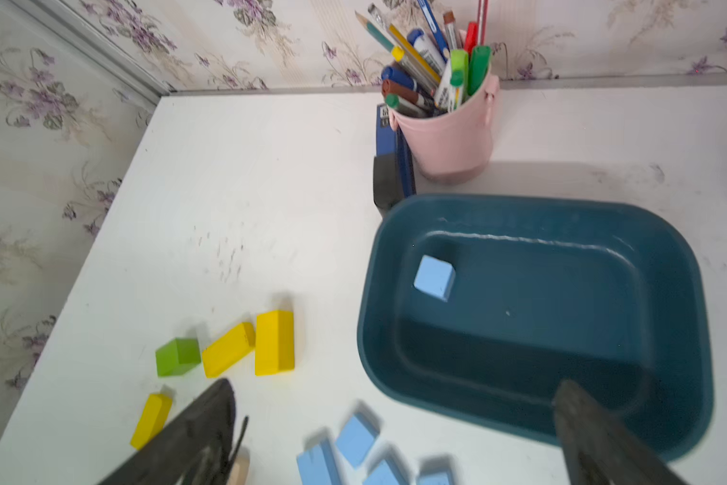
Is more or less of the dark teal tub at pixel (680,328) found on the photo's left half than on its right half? less
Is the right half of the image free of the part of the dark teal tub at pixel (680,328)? no
